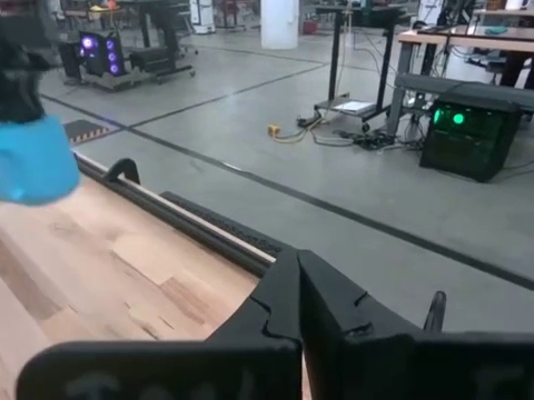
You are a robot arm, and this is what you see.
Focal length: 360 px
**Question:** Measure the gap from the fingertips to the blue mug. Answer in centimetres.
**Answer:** About 37.7 centimetres.

